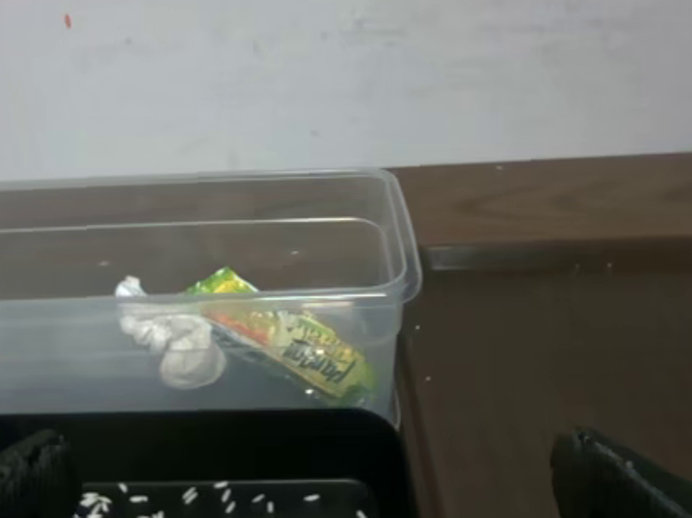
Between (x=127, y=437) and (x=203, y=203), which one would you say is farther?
(x=203, y=203)

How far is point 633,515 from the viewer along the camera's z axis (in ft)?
0.242

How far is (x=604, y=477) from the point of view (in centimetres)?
8.1

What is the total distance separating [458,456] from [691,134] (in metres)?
0.525

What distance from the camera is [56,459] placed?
89mm

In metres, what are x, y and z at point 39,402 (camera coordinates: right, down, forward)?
(-0.157, 0.074, 0.279)

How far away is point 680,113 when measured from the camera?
24.44 inches

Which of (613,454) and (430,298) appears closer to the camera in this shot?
(613,454)

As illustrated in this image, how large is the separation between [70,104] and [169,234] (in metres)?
0.299

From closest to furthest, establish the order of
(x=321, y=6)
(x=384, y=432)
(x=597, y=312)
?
(x=384, y=432)
(x=597, y=312)
(x=321, y=6)

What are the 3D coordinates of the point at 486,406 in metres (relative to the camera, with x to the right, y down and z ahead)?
(0.078, 0.083, 0.321)

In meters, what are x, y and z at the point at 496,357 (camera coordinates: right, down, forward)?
(0.094, 0.062, 0.357)

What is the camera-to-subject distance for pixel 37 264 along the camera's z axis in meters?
0.375

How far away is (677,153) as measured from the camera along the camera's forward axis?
0.643m

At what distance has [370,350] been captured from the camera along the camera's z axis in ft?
0.862

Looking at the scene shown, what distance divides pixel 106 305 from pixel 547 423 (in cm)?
23.5

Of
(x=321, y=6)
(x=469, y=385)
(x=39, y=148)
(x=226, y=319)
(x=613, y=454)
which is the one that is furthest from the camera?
(x=39, y=148)

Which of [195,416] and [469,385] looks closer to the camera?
[195,416]

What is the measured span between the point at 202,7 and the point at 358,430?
0.437 meters

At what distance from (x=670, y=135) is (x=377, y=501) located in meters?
0.557

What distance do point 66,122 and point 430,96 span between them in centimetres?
38.1

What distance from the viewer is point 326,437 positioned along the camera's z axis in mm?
273

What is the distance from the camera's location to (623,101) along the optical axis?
0.609 m
